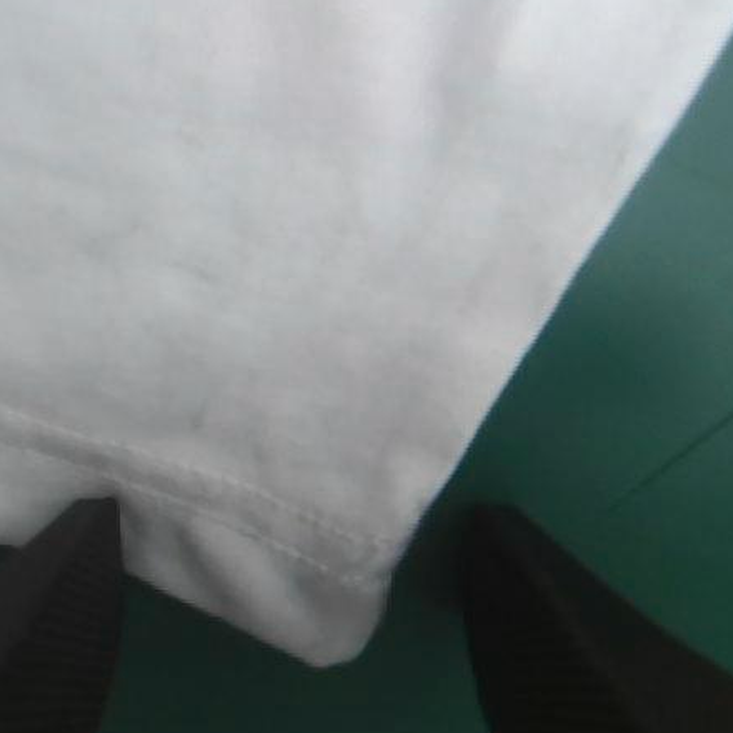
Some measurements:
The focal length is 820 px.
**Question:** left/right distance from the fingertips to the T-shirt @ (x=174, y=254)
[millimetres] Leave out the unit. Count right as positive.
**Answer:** -16

